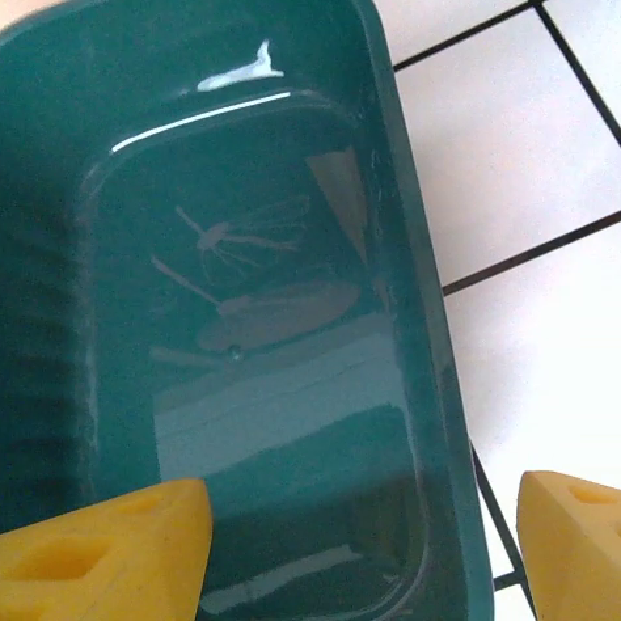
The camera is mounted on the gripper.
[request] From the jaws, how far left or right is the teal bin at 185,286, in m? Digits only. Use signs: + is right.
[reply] -0.072
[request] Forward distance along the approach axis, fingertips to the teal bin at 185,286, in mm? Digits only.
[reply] 132
